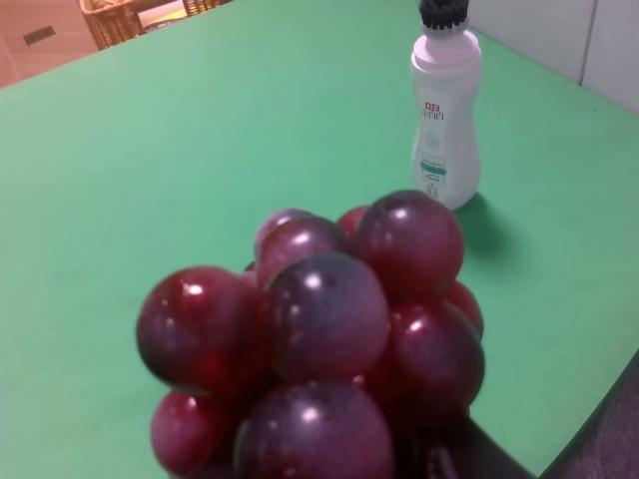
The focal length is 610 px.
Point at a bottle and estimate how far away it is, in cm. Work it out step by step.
Location: (446, 54)
Endpoints: (417, 104), (473, 104)
Size in pixels = 473 - 417 = 56 px
Real size ≈ 3.2 cm
Depth = focal length * real size / size in pixels = 610 * 3.2 / 56 = 34.9 cm
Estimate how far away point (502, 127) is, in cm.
49.5
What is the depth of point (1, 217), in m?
0.492
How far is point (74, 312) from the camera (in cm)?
41.6
